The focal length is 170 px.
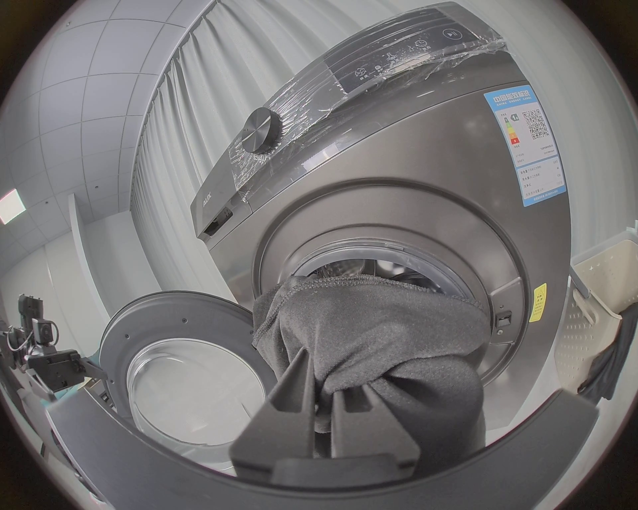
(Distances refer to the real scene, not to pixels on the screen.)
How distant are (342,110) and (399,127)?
5.6 cm

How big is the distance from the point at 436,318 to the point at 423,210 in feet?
0.401

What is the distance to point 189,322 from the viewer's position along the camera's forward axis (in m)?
0.255

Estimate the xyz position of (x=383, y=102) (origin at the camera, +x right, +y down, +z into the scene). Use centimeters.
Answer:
(5.9, -13.9, 12.1)

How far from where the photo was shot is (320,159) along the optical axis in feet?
0.564

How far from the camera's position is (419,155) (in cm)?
13.1

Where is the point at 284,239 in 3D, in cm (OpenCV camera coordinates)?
(-5.1, -2.2, 25.4)

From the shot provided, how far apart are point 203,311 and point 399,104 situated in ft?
1.318

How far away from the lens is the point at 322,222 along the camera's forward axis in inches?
8.44

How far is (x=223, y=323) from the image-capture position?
284 millimetres

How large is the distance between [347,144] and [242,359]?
1.281ft

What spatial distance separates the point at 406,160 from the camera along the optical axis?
0.138 m

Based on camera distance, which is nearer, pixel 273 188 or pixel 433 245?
pixel 433 245

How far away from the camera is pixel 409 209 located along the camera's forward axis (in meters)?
0.160

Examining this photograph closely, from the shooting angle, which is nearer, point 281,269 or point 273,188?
point 273,188

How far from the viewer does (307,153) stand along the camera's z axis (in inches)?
6.87

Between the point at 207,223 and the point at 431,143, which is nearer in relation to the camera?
the point at 431,143
